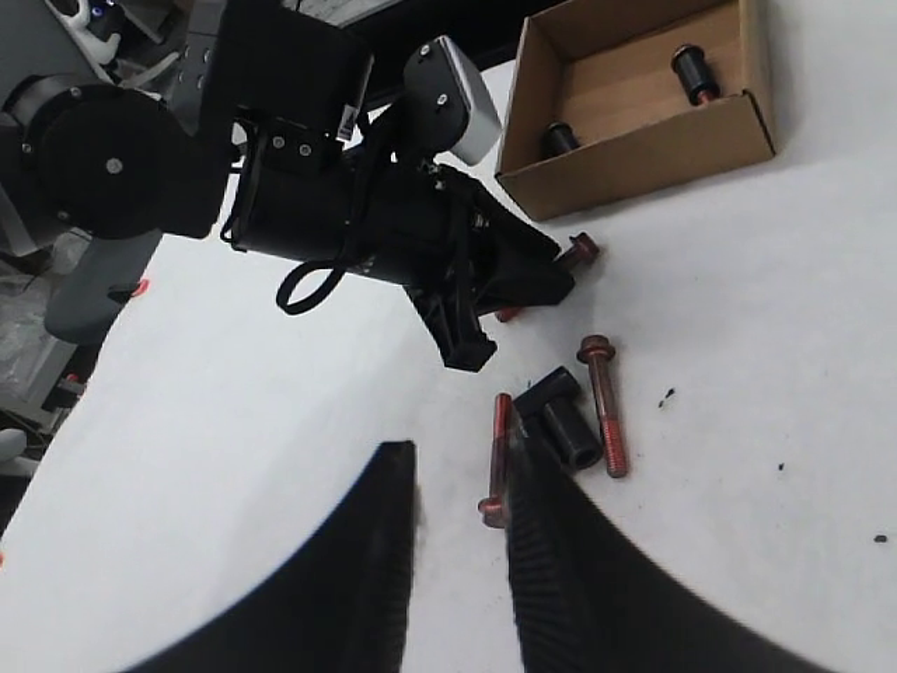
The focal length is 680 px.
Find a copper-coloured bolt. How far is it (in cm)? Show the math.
Location: (491, 505)
Edges: (492, 526), (498, 396)
Size in pixels = sqrt((498 - 492)^2 + (526 - 396)^2) = 130 px
Actual size ≈ 7.1 cm
Depth = focal length * actual size / size in pixels = 680 * 7.1 / 130 = 37.1 cm
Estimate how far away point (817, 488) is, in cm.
28.0
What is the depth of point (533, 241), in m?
0.369
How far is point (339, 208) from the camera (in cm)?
30.0
